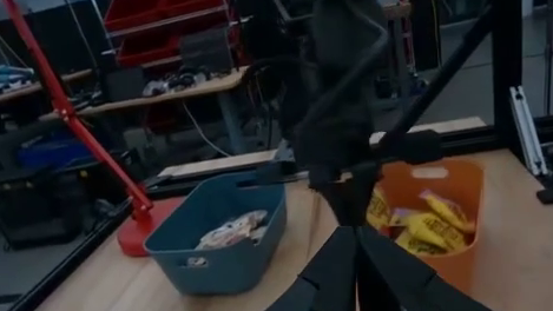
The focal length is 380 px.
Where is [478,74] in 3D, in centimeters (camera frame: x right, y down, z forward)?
(210.8, -84.8, 383.9)

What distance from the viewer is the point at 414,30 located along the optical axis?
12.380 feet

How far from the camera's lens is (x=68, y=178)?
2564 millimetres

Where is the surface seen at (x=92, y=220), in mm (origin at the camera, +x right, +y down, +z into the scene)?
(-1218, 441, 2647)

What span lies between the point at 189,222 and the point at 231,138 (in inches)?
103.29

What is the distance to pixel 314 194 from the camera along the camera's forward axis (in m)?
0.660

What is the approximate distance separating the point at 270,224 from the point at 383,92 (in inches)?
122.79

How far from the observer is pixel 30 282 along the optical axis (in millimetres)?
2381

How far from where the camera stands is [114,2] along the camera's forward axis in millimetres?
3726

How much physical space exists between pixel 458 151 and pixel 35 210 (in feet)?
9.478

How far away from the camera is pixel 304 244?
0.529 meters

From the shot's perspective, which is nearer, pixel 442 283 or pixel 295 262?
pixel 442 283

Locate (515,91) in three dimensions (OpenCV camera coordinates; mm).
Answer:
(389, -105, 589)

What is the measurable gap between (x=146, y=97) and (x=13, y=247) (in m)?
1.448

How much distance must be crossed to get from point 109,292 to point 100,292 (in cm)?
1.5

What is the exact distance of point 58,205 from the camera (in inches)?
108.39

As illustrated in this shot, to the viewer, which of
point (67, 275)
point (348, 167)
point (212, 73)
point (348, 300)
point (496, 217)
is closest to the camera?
point (348, 300)

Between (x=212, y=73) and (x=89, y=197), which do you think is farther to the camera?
(x=212, y=73)

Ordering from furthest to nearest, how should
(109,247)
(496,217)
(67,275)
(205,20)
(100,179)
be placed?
(205,20)
(100,179)
(109,247)
(67,275)
(496,217)

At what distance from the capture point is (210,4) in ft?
11.587

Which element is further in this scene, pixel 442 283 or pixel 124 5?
pixel 124 5

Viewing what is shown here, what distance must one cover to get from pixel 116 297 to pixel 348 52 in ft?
1.485

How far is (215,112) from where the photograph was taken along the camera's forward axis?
343.0 centimetres
